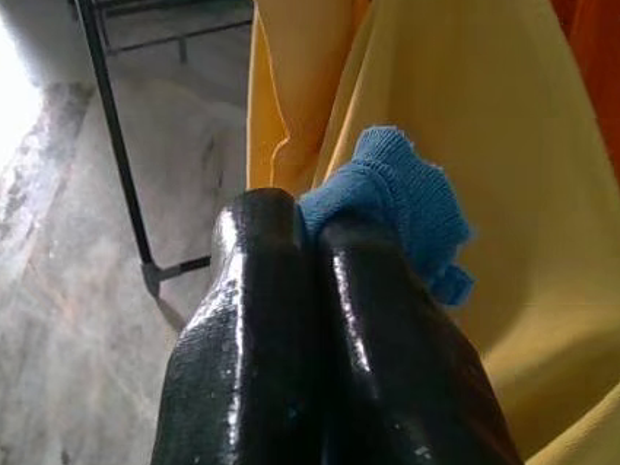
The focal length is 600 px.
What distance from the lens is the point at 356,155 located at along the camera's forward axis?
0.319 feet

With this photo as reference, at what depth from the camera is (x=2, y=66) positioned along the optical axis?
1214 millimetres

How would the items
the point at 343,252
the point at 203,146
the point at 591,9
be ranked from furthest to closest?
the point at 203,146
the point at 591,9
the point at 343,252

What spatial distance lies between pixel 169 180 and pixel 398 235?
1022 mm

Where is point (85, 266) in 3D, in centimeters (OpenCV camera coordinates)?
(-36.0, 5.4, 93.0)

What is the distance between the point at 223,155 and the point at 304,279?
3.499 feet

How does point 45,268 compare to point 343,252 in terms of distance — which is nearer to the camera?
point 343,252

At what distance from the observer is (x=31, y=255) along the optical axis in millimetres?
933

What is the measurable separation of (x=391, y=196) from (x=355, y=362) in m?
0.03

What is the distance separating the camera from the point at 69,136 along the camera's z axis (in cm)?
110.2

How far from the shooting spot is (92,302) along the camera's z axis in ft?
2.93

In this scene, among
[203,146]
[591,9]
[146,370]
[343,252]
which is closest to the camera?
[343,252]

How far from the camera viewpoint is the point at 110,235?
3.181ft

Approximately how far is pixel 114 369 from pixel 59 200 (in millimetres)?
342

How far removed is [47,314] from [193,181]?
13.47 inches

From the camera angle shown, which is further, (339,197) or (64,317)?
(64,317)

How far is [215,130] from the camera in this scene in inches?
45.29

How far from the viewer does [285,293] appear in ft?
0.22

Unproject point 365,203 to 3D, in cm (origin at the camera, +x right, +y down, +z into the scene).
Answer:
(0.8, -0.4, 8.7)

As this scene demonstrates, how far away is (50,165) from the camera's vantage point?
105.4 cm

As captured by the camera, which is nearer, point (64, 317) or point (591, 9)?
point (591, 9)

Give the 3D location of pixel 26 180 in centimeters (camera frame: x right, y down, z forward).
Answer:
(-51.0, -9.3, 102.8)
